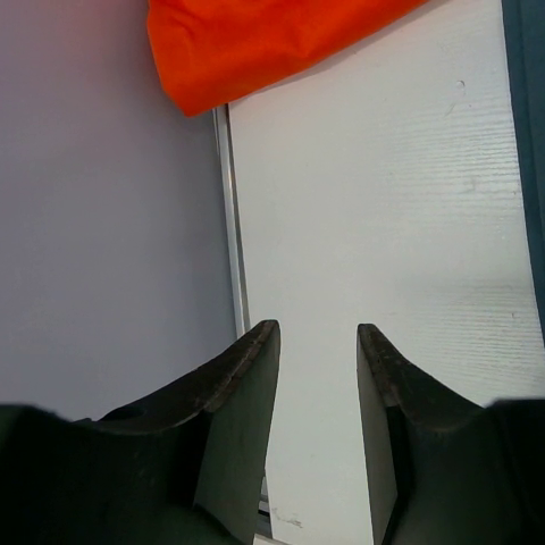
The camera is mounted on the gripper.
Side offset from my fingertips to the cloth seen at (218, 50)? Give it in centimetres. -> Best guess: 8.1 centimetres to the left.
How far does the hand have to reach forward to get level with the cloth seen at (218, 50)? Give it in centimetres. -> Something like 25.4 centimetres.
